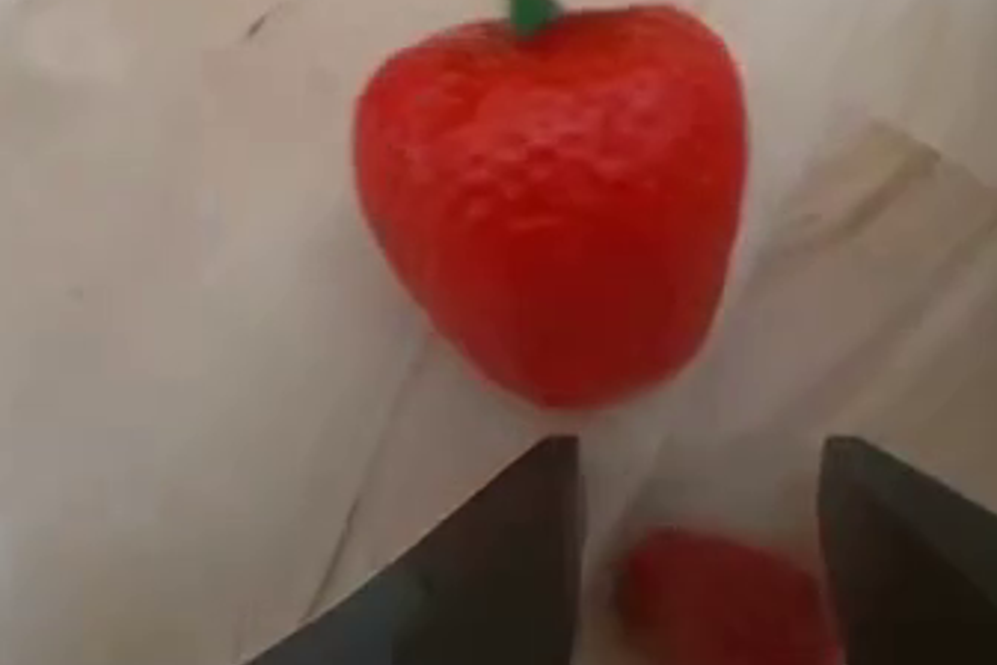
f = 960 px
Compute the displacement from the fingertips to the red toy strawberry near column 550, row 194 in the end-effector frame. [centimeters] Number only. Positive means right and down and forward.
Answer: (-1.7, -3.5, -1.5)
